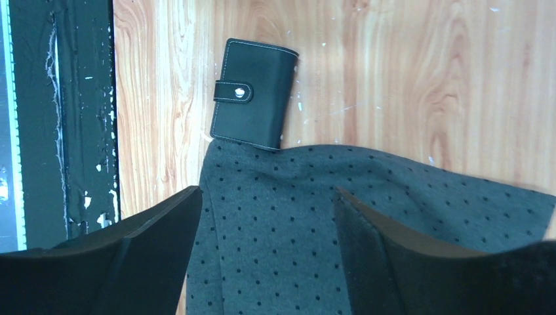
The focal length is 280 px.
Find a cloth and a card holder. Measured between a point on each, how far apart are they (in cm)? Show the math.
Cloth: pixel (265, 269), depth: about 28.4 cm
Card holder: pixel (254, 84), depth: about 29.0 cm
Offset across the image: about 18.7 cm
Depth offset = 29.0 - 28.4 = 0.6 cm
Distance = sqrt(offset across the image^2 + depth offset^2) = sqrt(18.7^2 + 0.6^2) = 18.7 cm
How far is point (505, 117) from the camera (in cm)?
29.1
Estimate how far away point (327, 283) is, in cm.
26.3
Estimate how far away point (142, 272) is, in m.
0.087
